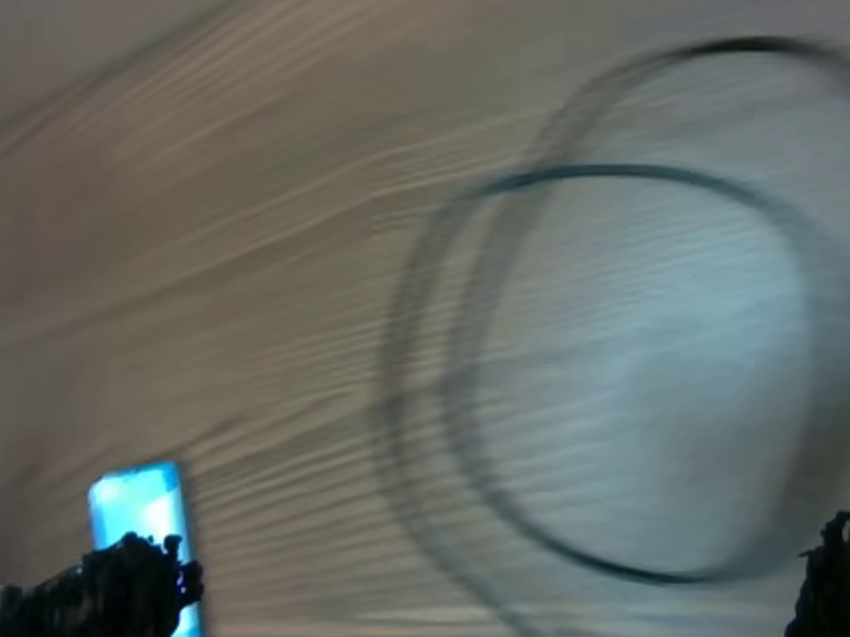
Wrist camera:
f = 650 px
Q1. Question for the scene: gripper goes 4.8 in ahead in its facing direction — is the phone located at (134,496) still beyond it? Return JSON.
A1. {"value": true}

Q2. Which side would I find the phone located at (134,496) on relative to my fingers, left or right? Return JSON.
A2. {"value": "left"}

